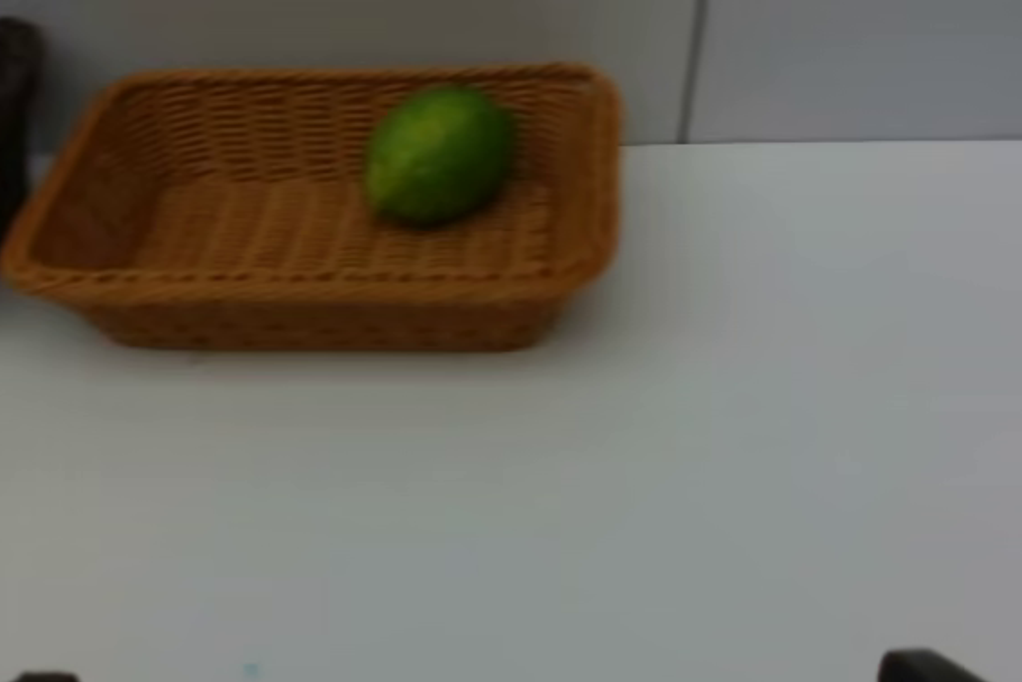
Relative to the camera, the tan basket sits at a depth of 24 inches.
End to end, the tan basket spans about 11 inches.
